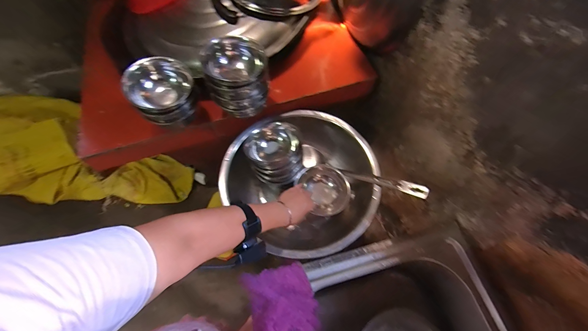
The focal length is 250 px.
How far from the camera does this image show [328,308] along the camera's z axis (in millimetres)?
682

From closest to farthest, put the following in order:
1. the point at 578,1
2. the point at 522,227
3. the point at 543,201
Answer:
the point at 578,1 < the point at 543,201 < the point at 522,227

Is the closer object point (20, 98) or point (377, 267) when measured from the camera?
point (377, 267)

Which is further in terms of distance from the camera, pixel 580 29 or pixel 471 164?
pixel 471 164

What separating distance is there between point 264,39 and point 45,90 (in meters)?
1.29

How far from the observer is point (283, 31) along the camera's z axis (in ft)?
2.36

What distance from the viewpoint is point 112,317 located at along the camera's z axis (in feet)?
0.67

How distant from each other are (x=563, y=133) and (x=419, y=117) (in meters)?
0.29

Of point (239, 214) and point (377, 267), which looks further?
point (377, 267)

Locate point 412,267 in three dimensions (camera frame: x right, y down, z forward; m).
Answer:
(0.316, 0.271, 0.658)

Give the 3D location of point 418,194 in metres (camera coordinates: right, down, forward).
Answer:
(0.261, 0.061, 0.519)

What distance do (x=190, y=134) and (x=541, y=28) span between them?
26.66 inches

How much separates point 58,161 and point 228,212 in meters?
1.25

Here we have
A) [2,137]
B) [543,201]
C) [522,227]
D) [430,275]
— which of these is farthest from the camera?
[2,137]

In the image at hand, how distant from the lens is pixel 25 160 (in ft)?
3.59

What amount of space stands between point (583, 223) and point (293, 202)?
0.44 m

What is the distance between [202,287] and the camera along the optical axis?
3.837 feet

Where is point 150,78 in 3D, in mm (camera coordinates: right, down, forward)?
(-322, -194, 553)

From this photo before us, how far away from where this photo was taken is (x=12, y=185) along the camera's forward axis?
3.647 ft

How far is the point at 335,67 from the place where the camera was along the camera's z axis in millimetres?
970

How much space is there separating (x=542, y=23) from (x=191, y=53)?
766 mm

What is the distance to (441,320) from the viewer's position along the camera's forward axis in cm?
60.6

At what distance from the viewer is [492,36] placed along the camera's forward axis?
1.257 feet
